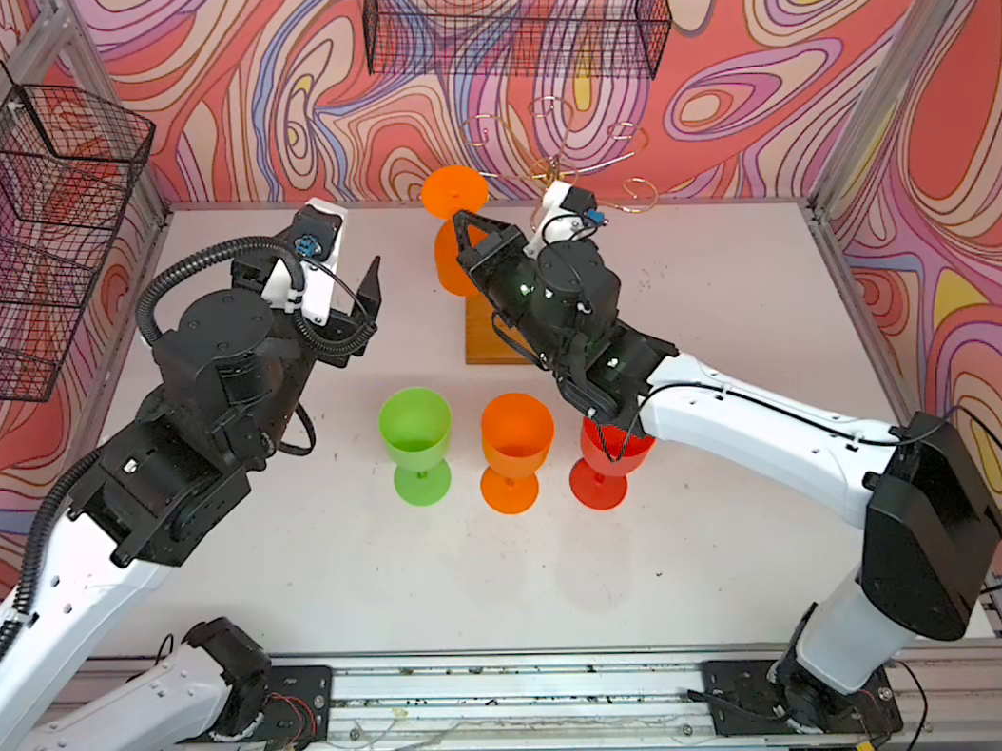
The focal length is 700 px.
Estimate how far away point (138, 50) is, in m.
1.04
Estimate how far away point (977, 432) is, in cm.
91.1
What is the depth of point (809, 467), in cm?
48.9
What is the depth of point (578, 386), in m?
0.60
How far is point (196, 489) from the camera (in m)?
0.43
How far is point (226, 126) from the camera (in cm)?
115.3
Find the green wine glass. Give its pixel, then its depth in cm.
(416, 421), 83.9 cm
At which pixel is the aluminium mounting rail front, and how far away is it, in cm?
(528, 735), 73.6 cm
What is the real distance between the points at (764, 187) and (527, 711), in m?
0.96
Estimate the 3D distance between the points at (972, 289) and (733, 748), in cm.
63.8
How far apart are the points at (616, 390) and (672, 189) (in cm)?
77.9
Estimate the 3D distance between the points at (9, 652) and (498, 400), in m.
0.51
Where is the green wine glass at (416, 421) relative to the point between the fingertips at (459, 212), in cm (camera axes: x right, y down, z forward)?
-5.2, 24.4, 8.5
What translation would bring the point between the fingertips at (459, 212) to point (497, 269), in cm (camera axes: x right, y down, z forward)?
3.7, 6.2, -7.9
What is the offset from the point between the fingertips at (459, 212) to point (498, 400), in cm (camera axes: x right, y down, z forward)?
4.5, 21.3, 4.8
